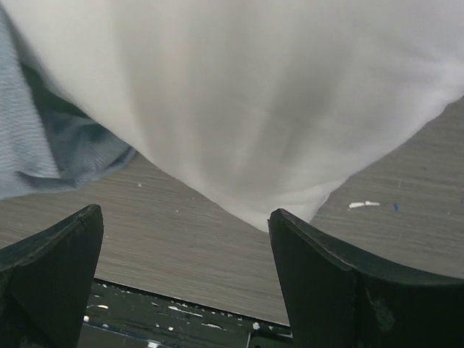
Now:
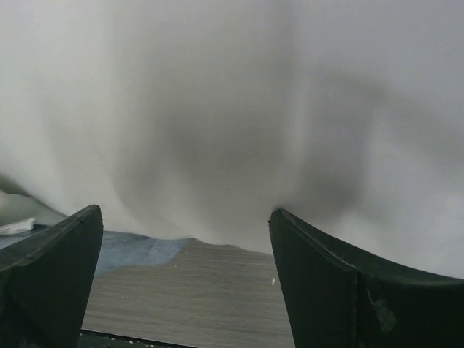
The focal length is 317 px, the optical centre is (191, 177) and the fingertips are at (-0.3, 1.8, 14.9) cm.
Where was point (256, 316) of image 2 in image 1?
[250, 274]
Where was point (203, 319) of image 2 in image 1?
[192, 271]
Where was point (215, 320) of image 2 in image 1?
[205, 273]
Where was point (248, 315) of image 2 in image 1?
[243, 272]
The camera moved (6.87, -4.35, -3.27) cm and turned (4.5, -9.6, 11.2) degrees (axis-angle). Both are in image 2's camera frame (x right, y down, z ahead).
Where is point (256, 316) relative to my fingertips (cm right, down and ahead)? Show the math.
In image 1: (250, 274)
Lens distortion: small
Without the rotation = (250, 274) rotated by (-4.5, 9.6, -11.2) degrees = (332, 288)
Parallax in x = 332 - 256 = 76 px
Pixels from centre = 332 - 191 = 141 px
Depth = (focal length × move right - pixels from centre × move ahead) / parallax = (317 × 6.87 - 141 × (-3.27)) / 76 = (2177.79 - (-461.07)) / 76 = 2638.86 / 76 = 34.7 cm
Right of the camera ≈ 7.1 cm
Down from the camera ≈ 15.4 cm
From the fingertips = (right, down, depth) - fingertips = (7.1, 15.4, 34.7) - (-0.3, 1.8, 14.9) = (7.4, 13.6, 19.8) cm
Would closing now pinch that exact spot? no
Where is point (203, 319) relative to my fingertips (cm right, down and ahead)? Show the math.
In image 1: (192, 271)
Lens distortion: small
Without the rotation = (192, 271) rotated by (-4.5, 9.6, -11.2) degrees = (268, 293)
Parallax in x = 268 - 203 = 65 px
Pixels from centre = 268 - 191 = 77 px
Depth = (focal length × move right - pixels from centre × move ahead) / parallax = (317 × 6.87 - 77 × (-3.27)) / 65 = (2177.79 - (-251.79)) / 65 = 2429.58 / 65 = 37.4 cm
Right of the camera ≈ 1.5 cm
Down from the camera ≈ 16.9 cm
From the fingertips = (right, down, depth) - fingertips = (1.5, 16.9, 37.4) - (-0.3, 1.8, 14.9) = (1.8, 15.1, 22.5) cm
Would closing now pinch that exact spot? no
